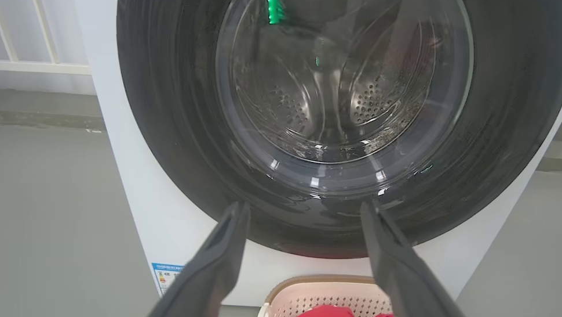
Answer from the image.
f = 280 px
What is the depth value of point (318,195)? That's 42.0 cm.
If you measured from the camera, would point (316,167) or point (102,234) be closer? That would be point (316,167).
What's the camera depth reading for point (458,140)? Somewhere near 35.3 cm.
Range to point (364,62)? It's roughly 35.9 cm from the lens.
camera to point (427,83) distance pls About 35.0 cm.
Range to point (320,304)? 49.4 cm from the camera.
